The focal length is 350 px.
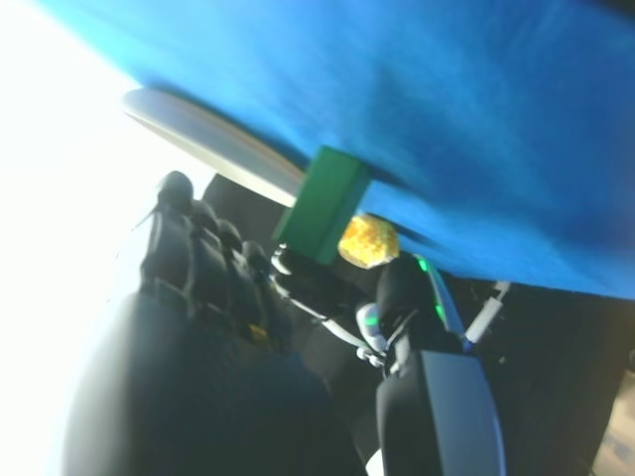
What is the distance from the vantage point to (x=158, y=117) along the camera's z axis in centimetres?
19.0

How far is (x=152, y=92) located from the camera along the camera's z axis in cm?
19.8
